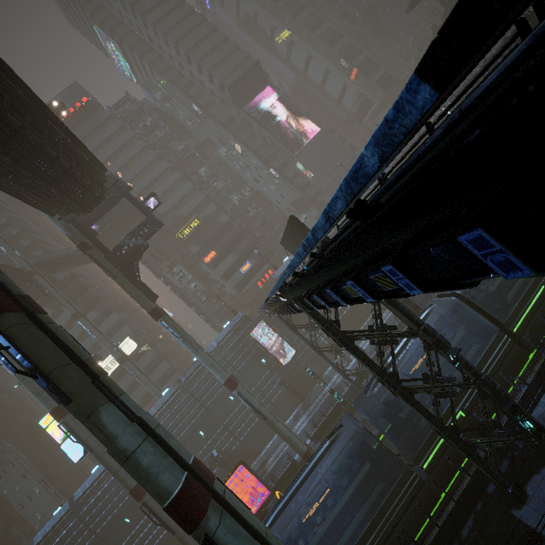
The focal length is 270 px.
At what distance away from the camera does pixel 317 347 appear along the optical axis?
24938mm

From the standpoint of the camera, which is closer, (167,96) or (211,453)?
(211,453)

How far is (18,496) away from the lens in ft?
143

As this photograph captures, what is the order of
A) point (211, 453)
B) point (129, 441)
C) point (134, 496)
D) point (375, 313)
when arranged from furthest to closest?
point (211, 453) > point (134, 496) > point (375, 313) > point (129, 441)

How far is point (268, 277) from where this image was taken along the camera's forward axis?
167 ft

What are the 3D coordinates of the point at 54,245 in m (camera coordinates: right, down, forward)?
(-41.96, -5.15, 52.34)

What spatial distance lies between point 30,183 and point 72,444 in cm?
2053

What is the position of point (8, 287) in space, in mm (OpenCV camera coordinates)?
(-9921, 561, 10258)

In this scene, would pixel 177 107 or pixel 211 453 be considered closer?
pixel 211 453

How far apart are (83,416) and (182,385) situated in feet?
96.4

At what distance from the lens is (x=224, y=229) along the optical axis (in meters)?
49.2

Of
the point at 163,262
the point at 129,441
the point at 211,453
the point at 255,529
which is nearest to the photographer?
the point at 129,441

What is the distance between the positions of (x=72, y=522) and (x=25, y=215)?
175 feet

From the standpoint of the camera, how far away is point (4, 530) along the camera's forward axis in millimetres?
44062

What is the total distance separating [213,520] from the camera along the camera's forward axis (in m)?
8.27

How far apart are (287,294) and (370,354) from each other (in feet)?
69.2

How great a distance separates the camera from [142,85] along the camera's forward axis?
55938mm

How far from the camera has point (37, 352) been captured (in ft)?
28.5

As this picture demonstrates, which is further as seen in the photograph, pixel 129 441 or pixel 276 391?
pixel 276 391

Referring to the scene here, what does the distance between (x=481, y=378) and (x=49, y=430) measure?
30392mm

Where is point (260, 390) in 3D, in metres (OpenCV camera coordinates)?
(-1.62, 15.47, 35.75)

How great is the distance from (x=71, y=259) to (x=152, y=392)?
24.2 meters

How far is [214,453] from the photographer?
2998 centimetres
